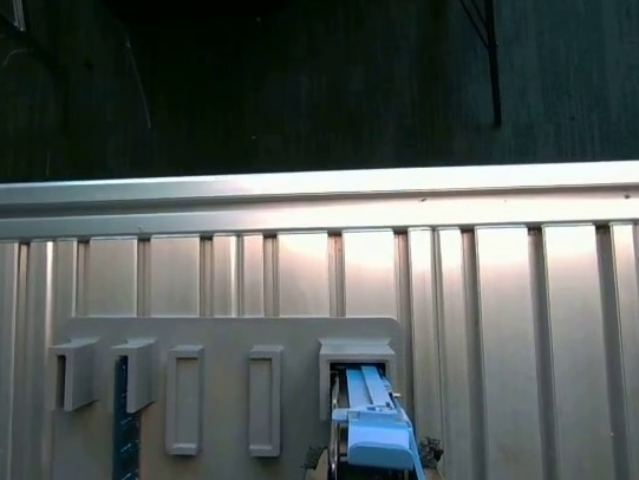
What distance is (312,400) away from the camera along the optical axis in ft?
0.870

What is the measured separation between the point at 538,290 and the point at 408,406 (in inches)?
4.08

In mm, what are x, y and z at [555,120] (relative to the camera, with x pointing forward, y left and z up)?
(1063, -535, 271)

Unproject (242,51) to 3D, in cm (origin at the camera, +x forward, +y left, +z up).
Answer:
(108.1, 17.9, 43.9)

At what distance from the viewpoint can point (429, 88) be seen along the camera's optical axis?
3.499 ft

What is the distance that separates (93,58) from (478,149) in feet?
3.028

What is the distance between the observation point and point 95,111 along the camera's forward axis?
1080 millimetres

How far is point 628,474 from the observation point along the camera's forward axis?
278 millimetres

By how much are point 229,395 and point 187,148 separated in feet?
2.957

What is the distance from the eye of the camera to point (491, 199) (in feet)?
0.922

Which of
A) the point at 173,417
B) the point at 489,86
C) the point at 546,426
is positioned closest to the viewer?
the point at 173,417

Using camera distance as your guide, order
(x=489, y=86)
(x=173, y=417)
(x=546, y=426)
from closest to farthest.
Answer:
(x=173, y=417) → (x=546, y=426) → (x=489, y=86)

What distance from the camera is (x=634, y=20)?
3.525 feet

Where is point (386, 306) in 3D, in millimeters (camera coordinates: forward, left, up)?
(278, -40, -39)

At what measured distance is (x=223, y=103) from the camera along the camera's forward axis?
3.533 feet

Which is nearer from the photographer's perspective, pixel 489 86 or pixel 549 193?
pixel 549 193

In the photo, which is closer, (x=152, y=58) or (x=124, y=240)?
(x=124, y=240)

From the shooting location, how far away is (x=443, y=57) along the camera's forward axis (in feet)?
3.507

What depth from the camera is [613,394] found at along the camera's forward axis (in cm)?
27.9

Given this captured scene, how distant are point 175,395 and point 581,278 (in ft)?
0.808

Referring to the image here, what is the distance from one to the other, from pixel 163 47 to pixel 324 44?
0.379 meters

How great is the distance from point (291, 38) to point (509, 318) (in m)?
0.968
